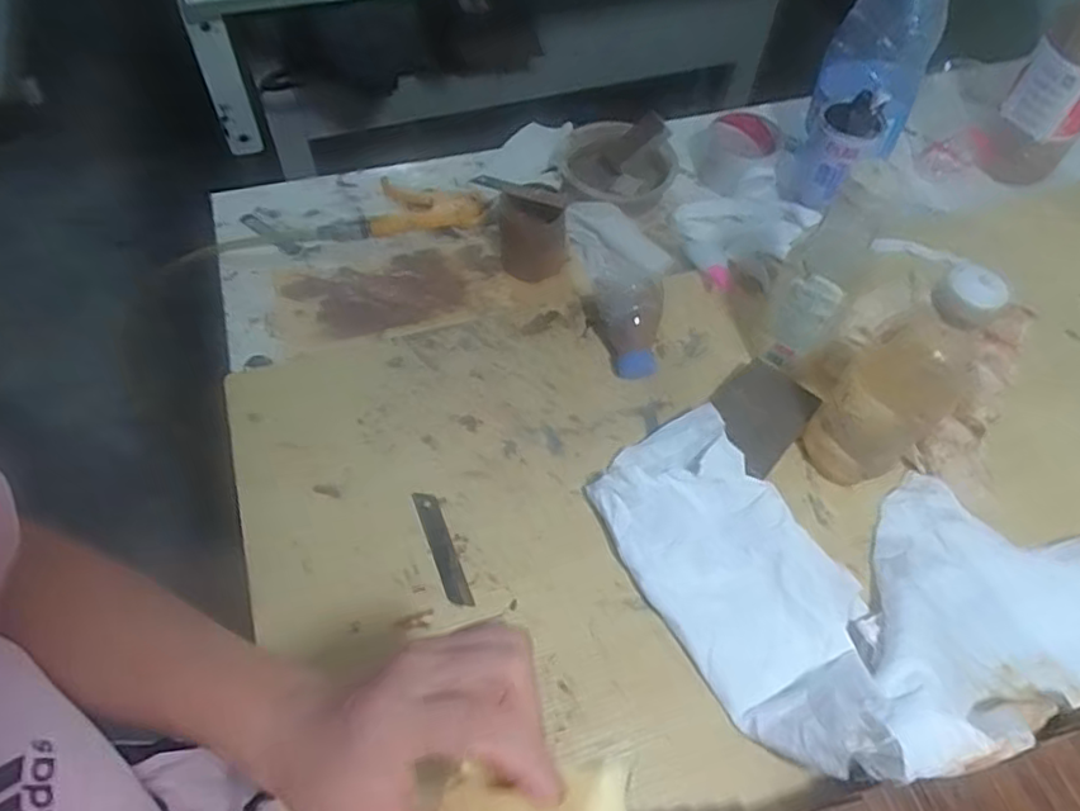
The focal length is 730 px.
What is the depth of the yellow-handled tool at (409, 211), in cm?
75.2
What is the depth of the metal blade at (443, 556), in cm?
56.0
